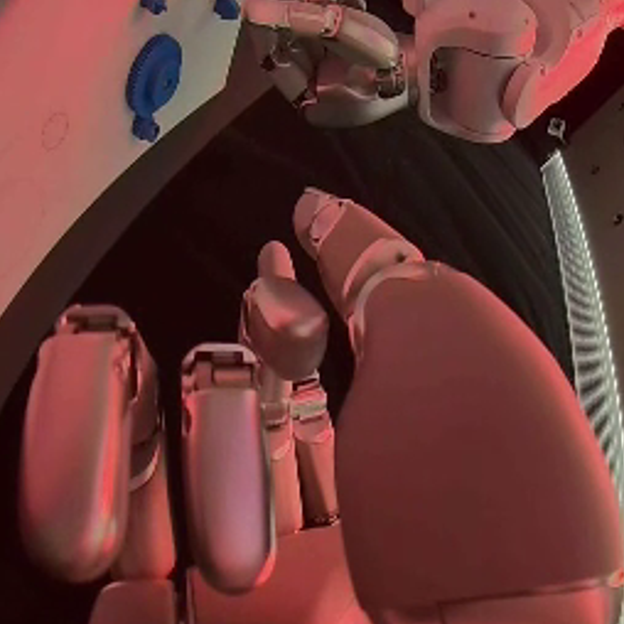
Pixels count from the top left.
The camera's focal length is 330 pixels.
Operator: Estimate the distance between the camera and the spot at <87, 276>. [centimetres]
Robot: About 34.8cm
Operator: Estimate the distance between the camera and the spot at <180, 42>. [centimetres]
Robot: About 26.8cm
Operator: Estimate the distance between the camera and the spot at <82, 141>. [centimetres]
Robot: About 22.0cm
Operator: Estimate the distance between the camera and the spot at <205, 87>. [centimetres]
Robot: About 36.9cm
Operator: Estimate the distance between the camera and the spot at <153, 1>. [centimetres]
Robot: About 18.9cm
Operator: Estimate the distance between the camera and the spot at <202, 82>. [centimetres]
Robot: About 35.6cm
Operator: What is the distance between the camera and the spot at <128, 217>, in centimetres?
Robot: About 39.2cm
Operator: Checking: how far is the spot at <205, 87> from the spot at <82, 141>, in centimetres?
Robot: About 19.3cm
